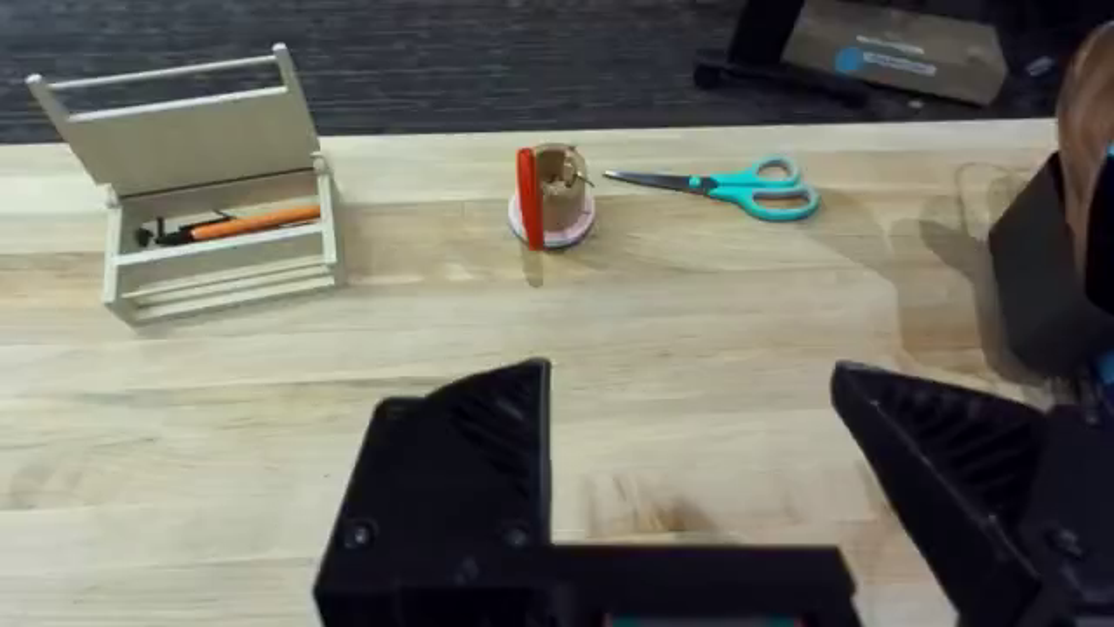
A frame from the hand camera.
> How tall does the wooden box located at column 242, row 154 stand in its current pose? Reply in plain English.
It stands 11.4 cm high.
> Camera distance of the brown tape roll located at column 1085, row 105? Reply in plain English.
Maybe 42.6 cm.
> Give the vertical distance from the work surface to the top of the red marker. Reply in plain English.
It reaches 13.0 cm.
